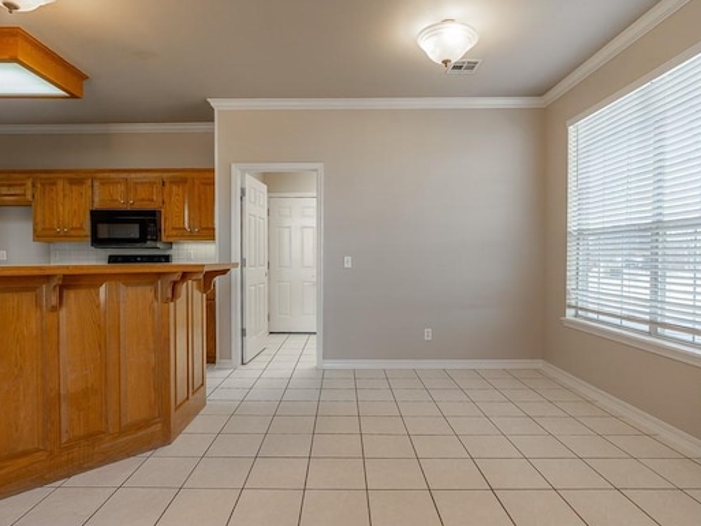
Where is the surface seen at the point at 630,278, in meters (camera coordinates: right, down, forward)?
(1.99, 0.11, 2.85)

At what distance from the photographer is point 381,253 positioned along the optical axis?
3974 mm

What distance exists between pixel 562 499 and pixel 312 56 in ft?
10.6

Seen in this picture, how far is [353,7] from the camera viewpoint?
2440 mm

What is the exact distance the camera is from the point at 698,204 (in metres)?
2.32

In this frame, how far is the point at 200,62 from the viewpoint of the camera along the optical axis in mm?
3077

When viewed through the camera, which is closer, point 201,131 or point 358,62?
point 358,62

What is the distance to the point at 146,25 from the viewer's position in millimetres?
2570

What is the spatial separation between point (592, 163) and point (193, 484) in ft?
12.0

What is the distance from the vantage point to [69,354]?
1917mm

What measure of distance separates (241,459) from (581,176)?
343 centimetres

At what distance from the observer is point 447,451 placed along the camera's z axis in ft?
7.56

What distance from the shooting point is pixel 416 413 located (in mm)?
2870

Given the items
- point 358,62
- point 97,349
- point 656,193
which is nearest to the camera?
point 97,349

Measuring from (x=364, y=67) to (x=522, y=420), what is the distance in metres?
2.96

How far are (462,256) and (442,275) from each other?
284mm

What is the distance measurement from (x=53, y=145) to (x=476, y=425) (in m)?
5.48

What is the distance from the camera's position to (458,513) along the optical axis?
1.76m

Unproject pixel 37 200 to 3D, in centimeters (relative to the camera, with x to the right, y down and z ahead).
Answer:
(-353, -71, 425)

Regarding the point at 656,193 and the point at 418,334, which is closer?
the point at 656,193

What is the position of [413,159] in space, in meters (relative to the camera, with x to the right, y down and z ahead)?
(0.63, -1.05, 3.96)

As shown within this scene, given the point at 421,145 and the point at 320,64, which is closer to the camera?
the point at 320,64

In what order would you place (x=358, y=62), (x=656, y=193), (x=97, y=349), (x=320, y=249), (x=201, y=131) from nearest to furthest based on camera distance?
1. (x=97, y=349)
2. (x=656, y=193)
3. (x=358, y=62)
4. (x=320, y=249)
5. (x=201, y=131)
